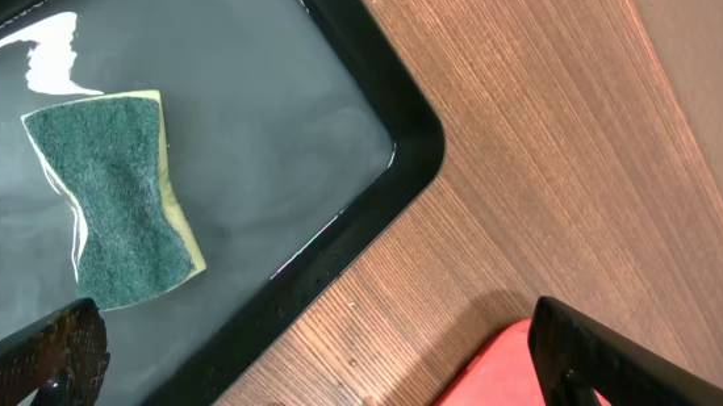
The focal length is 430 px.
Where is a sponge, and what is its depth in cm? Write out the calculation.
Location: (96, 135)
Edges: (88, 99), (143, 300)
Size in the image = √((143 − 88)² + (300 − 99)²) = 208 px
Actual size ≈ 8.6 cm
Depth = focal length × actual size ÷ size in the image = 430 × 8.6 ÷ 208 = 17.8 cm
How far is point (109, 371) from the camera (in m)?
0.200
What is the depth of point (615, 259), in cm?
34.5
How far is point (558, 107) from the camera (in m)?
0.317
